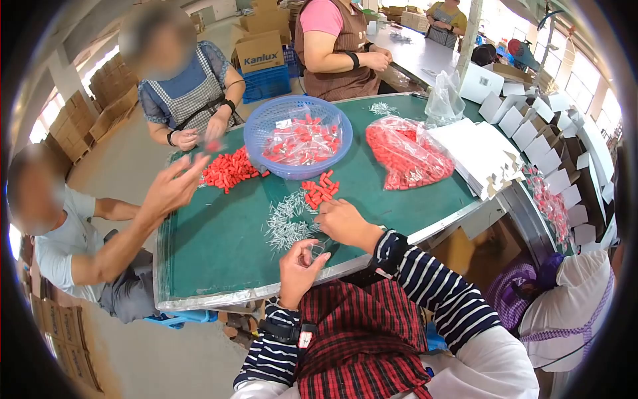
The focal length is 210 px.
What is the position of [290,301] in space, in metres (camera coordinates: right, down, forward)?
(-0.052, 0.198, 0.331)

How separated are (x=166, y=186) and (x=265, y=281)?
0.902ft

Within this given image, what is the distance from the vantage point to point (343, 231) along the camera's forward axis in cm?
36.9

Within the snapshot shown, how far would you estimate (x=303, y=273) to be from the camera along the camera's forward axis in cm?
34.6

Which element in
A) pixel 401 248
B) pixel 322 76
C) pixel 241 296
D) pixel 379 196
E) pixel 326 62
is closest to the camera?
pixel 401 248

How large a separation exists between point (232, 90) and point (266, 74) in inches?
49.50

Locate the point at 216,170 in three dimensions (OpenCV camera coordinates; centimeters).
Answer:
(-29.9, -6.3, 54.3)

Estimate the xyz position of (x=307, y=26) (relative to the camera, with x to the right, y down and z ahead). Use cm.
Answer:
(-4.4, -64.2, 60.0)

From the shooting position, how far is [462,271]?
102.5cm

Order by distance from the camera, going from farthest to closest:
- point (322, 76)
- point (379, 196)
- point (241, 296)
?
1. point (322, 76)
2. point (379, 196)
3. point (241, 296)

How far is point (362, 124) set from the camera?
0.671 metres

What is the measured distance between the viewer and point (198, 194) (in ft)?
1.723

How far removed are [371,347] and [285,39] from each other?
2635 mm

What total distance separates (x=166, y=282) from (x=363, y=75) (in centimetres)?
109.8

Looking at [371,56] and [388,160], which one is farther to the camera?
[371,56]

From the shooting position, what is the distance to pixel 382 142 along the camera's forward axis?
22.15 inches

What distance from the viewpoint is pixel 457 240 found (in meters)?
1.113

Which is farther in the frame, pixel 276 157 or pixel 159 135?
pixel 159 135

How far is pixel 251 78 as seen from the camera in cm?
165.8

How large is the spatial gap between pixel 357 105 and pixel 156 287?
0.915 meters

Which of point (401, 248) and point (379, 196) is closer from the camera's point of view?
point (401, 248)

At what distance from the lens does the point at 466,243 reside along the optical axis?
3.656 ft

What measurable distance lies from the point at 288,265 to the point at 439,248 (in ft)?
3.704
